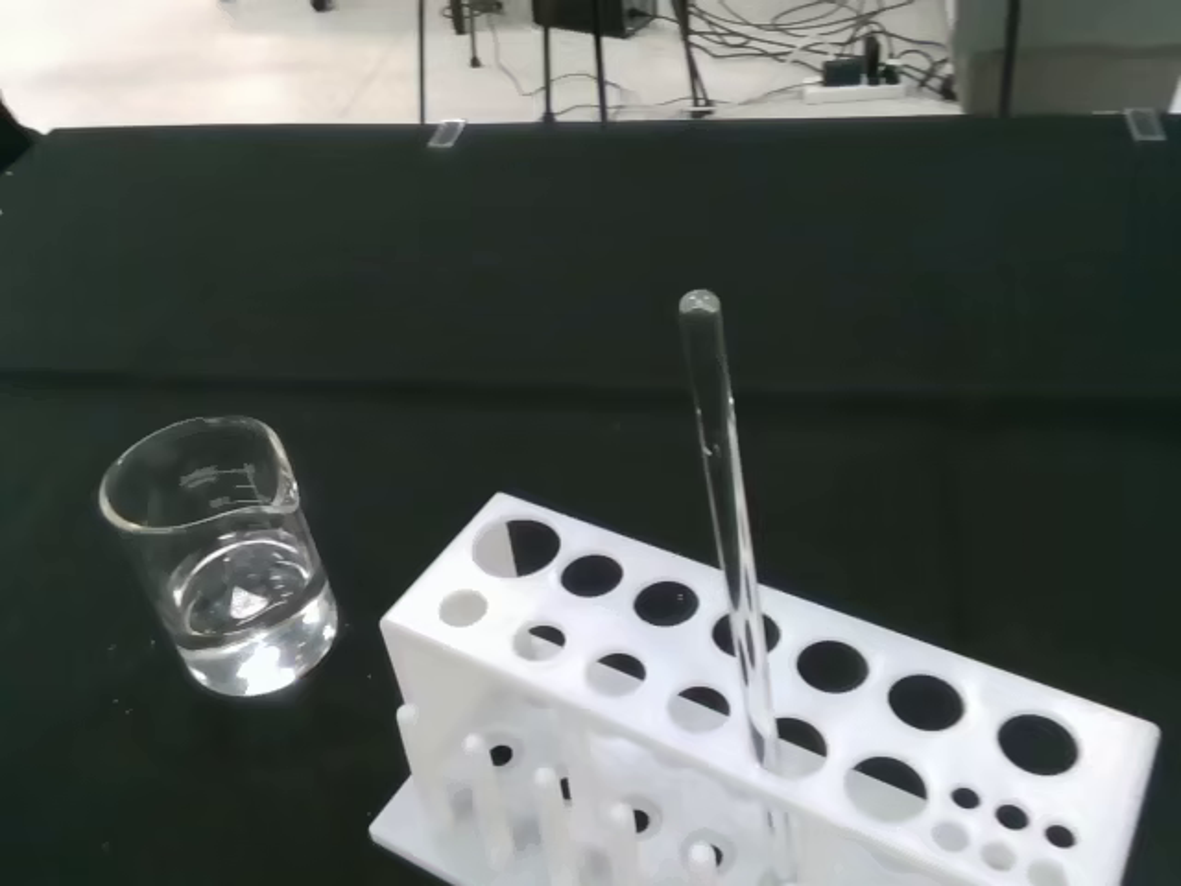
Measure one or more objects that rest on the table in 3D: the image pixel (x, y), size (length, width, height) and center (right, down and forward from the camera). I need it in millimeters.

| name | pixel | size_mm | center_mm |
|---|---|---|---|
| clear glass beaker | [207, 510] | [68, 65, 97] | [-145, 48, 460] |

